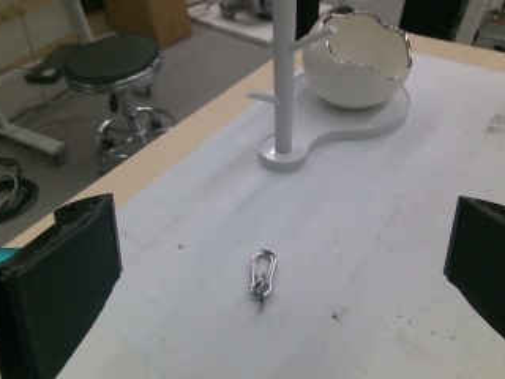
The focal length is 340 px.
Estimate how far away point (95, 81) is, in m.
0.980
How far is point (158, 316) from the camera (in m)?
0.285
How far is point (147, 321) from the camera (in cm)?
28.2
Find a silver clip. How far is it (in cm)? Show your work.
Pixel: (262, 280)
Endpoints: (261, 302), (264, 250)
Size in pixels = √((264 - 261)² + (302 - 250)²) = 52 px
True size ≈ 4.9 cm
Distance from the camera = focal length · true size / size in pixels = 340 · 4.9 / 52 = 32.0 cm
